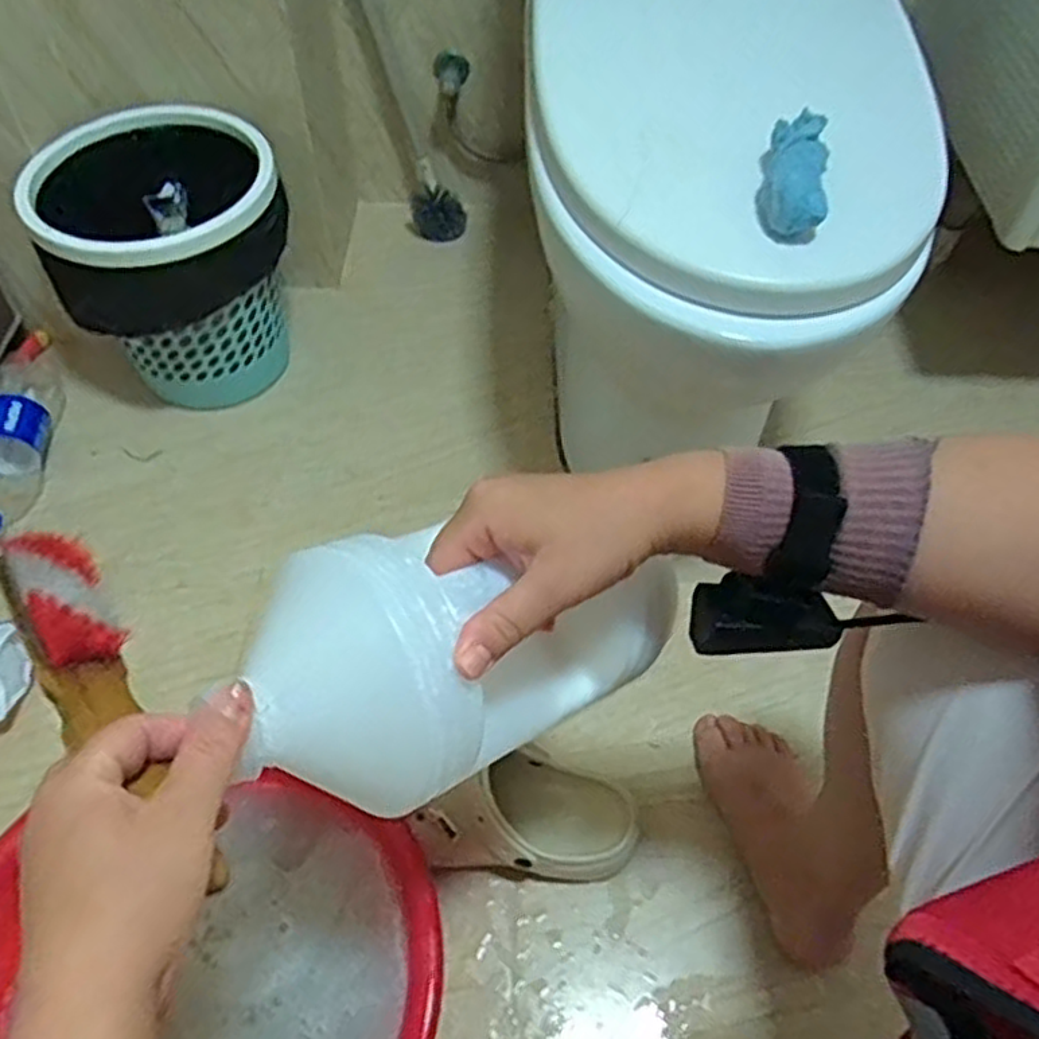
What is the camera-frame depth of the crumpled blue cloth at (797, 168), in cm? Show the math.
Opposite edges: (805, 108), (803, 244)
True size across the view ≈ 10.3 cm
Apparent size = √((805 - 803)² + (244 - 108)²) = 136 px
Focal length ≈ 840 px
Distance = focal length × true size / apparent size = 840 × 10.3 / 136 = 63.6 cm
